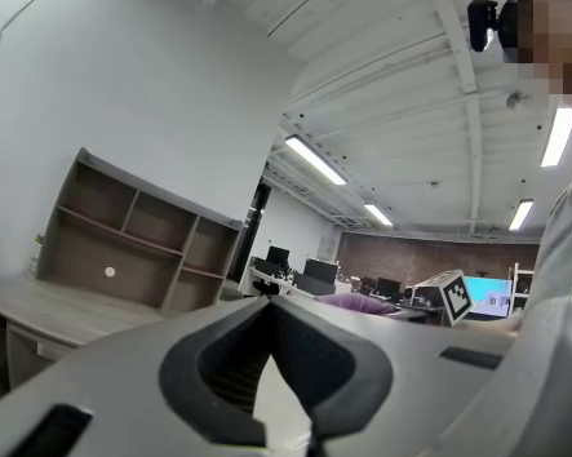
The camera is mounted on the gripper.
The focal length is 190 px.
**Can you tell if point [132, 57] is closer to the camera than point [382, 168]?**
yes

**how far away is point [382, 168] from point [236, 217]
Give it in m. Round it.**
2.4 metres

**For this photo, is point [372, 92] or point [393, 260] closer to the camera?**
point [372, 92]

